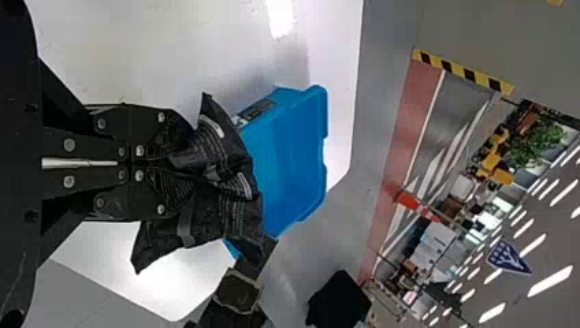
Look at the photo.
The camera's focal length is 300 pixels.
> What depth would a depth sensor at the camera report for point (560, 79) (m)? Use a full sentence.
The depth of point (560, 79) is 1.85 m.
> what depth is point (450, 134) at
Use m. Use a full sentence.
The picture puts point (450, 134) at a depth of 5.13 m.
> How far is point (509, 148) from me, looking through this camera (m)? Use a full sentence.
Along the camera's viewing axis, point (509, 148) is 8.07 m out.
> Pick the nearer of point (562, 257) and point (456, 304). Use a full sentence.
Between point (562, 257) and point (456, 304), the one more in the foreground is point (562, 257).
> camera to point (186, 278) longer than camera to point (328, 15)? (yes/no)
yes
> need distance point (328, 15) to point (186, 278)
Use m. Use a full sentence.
The direct distance between point (328, 15) and point (186, 278) works out to 0.55 m.
